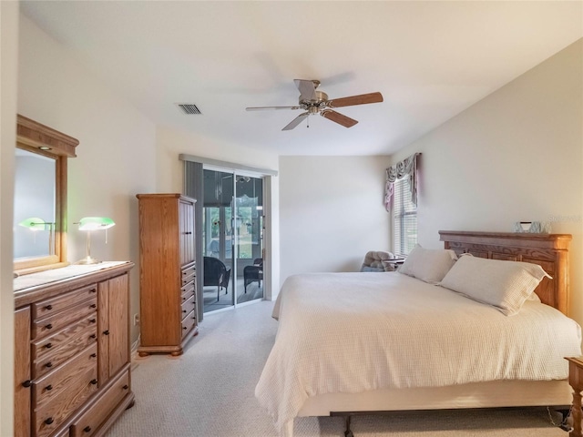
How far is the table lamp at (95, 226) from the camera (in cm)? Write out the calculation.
Opposite edges: (95, 216), (95, 263)
True size ≈ 35.4 cm
Size in pixels = 263 - 216 = 47 px
Focal length ≈ 270 px
Depth = focal length * true size / size in pixels = 270 * 35.4 / 47 = 203.4 cm
